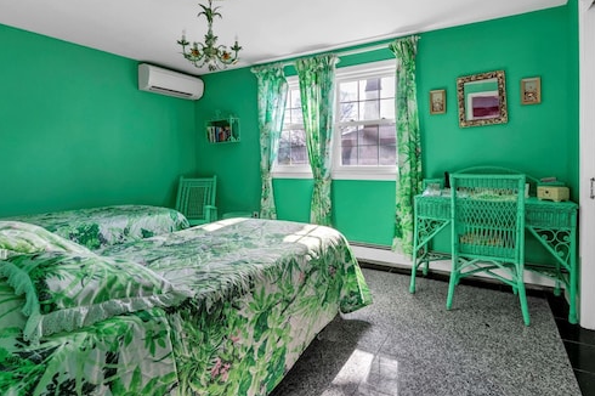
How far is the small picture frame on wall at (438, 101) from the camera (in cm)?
305.5
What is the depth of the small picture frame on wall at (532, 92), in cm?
268.2
